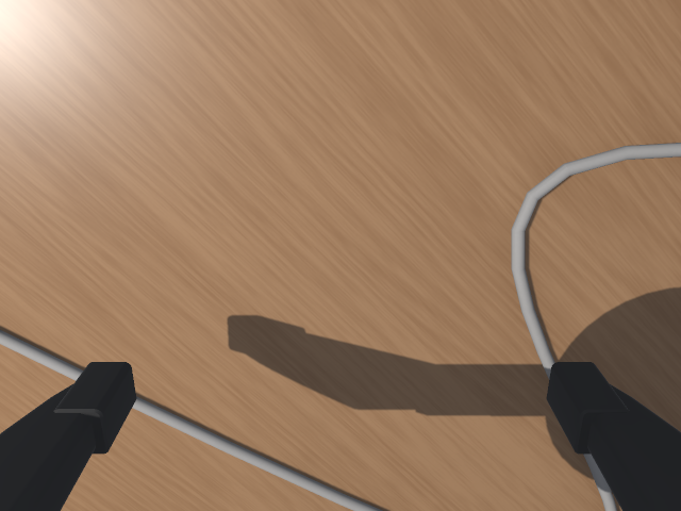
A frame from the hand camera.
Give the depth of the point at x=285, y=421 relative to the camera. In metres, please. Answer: I'd say 0.195 metres.
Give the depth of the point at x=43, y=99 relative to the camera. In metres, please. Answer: I'd say 0.160 metres.
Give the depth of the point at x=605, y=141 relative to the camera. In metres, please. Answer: I'd say 0.162 metres.
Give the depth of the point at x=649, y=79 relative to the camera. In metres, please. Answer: I'd say 0.156 metres.
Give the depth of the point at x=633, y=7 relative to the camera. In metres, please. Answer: I'd say 0.150 metres.
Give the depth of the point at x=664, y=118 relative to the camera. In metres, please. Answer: I'd say 0.160 metres.
